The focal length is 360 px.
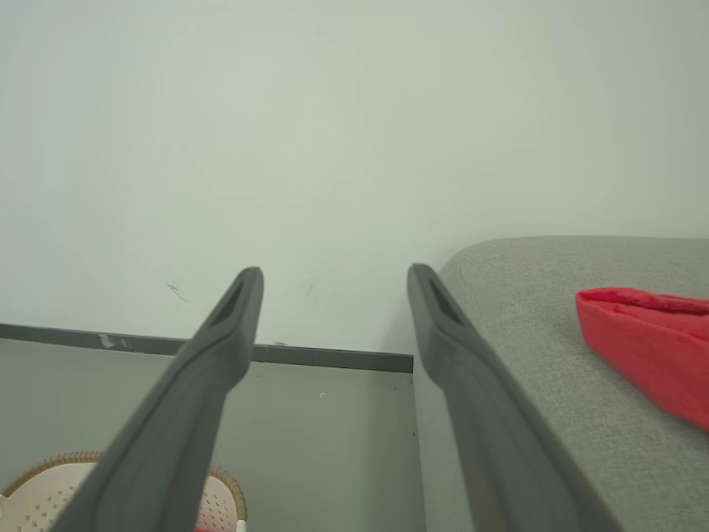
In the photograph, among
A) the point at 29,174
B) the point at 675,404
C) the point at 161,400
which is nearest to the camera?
the point at 161,400

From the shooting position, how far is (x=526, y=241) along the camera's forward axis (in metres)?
0.440

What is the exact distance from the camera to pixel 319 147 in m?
0.470

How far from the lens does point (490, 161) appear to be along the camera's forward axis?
1.523 feet

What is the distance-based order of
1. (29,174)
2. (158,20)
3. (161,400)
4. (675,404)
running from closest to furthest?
(161,400)
(675,404)
(158,20)
(29,174)

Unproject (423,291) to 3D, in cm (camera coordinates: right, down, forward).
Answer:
(1.8, 0.7, 9.6)

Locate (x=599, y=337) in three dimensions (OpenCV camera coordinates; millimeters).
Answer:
(165, 48, 261)

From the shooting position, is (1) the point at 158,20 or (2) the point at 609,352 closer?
(2) the point at 609,352

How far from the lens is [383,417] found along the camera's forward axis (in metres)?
0.618

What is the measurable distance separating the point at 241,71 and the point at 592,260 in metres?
0.437

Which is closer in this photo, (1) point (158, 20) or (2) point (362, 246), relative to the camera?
(1) point (158, 20)

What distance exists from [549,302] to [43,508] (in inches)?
23.08

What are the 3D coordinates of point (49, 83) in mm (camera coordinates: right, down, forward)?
(-412, -248, 442)

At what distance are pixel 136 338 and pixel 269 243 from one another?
0.388 metres

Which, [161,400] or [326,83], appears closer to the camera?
[161,400]

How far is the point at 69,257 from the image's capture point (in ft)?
1.983

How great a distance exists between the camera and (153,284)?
24.54 inches

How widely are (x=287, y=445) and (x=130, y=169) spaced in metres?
0.487

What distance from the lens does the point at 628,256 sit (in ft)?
1.267

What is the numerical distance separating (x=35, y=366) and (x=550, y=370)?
2.940 feet

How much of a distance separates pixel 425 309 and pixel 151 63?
1.647 feet

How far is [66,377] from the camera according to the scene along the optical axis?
656mm

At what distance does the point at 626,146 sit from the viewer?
17.37 inches
